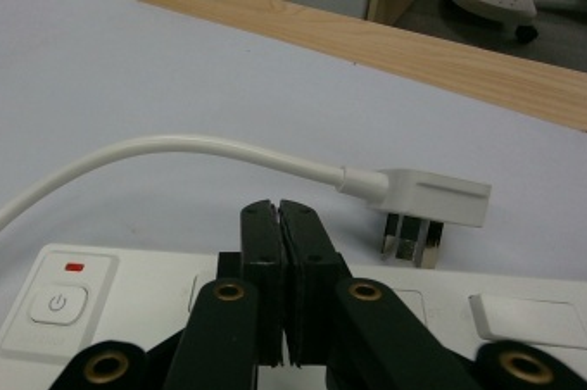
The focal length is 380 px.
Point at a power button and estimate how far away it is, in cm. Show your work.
Pixel: (59, 302)
Endpoints: (34, 302), (84, 307)
Span in the image = √((84 - 34)² + (307 - 302)²) = 50 px
Real span ≈ 1.7 cm
Depth = focal length × real span / span in the image = 380 × 1.7 / 50 = 12.9 cm
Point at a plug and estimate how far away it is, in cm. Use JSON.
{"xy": [425, 199], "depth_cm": 13.1}
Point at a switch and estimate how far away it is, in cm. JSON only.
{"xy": [541, 323], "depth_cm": 11.0}
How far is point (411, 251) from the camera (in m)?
0.144
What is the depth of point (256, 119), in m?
0.215
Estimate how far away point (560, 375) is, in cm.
5.5
